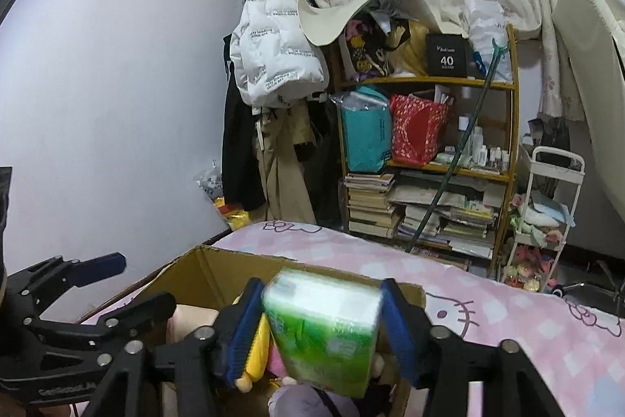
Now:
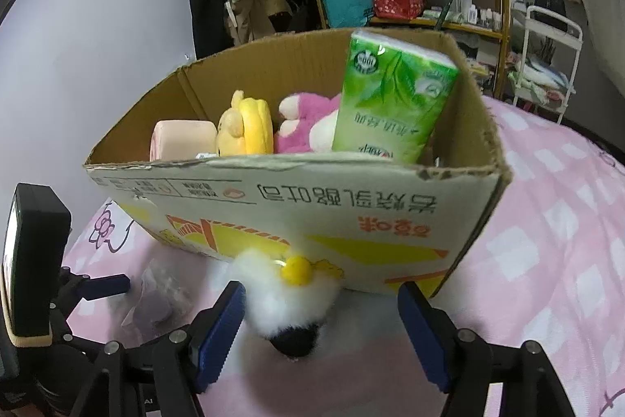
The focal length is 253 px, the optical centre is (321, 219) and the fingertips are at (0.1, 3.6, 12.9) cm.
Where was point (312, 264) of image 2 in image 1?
out of view
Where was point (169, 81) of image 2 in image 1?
[189, 257]
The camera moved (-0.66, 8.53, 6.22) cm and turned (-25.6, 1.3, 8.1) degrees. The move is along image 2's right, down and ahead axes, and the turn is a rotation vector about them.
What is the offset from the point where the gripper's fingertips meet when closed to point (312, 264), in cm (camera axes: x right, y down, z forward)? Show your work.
Match in image 1: out of view, so can't triangulate
Depth: about 12.3 cm
Right of the camera = (x - centre x) * depth / focal length = (312 - 321) * 12.3 / 253 = -0.4 cm
Down from the camera = (y - centre y) * depth / focal length = (264 - 219) * 12.3 / 253 = 2.2 cm
Offset = (right, down, depth) - fingertips = (-0.4, 2.2, 12.3) - (0.1, 3.6, 12.9) = (-0.5, -1.4, -0.6) cm
Between the fingers? maybe
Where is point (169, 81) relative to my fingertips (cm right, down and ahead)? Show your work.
Match in image 1: (189, 257)
Lens distortion: too large to triangulate
Depth: about 18.5 cm
Right of the camera: about -14.8 cm
Down from the camera: about -13.3 cm
Offset = (right, down, depth) - fingertips = (-14.8, -13.3, 18.5) - (0.1, 3.6, 12.9) = (-14.9, -16.9, 5.6) cm
Between the fingers? no
